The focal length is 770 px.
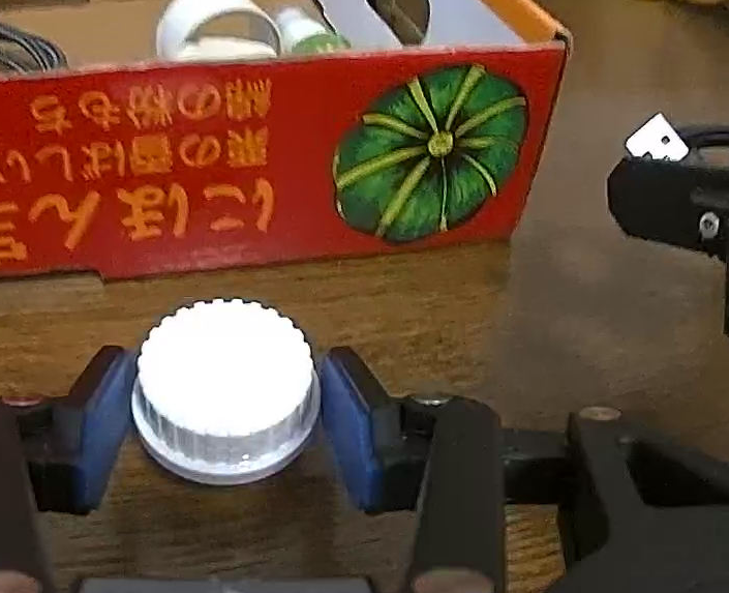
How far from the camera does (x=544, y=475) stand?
0.354 ft

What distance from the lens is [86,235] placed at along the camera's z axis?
19.7 cm

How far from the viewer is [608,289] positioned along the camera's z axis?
239 millimetres

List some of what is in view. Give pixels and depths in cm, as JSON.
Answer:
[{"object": "white cap", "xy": [223, 396], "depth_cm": 14.6}]

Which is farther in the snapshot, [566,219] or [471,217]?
[566,219]

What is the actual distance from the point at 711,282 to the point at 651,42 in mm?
212

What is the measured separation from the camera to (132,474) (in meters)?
0.17

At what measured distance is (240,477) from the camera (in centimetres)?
14.6

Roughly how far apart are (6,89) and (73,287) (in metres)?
0.07

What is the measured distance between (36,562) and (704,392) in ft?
0.64

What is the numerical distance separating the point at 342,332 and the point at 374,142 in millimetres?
52

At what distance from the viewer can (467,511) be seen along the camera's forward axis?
81 mm

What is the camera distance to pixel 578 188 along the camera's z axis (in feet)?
0.92

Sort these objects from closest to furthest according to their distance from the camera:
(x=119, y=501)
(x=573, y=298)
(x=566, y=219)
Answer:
(x=119, y=501) → (x=573, y=298) → (x=566, y=219)

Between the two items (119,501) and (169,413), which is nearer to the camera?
(169,413)

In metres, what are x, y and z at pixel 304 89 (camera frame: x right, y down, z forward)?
(-0.014, -0.051, 0.185)

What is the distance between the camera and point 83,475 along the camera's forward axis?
0.321 feet

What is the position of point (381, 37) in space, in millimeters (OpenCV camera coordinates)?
(9, -108, 313)
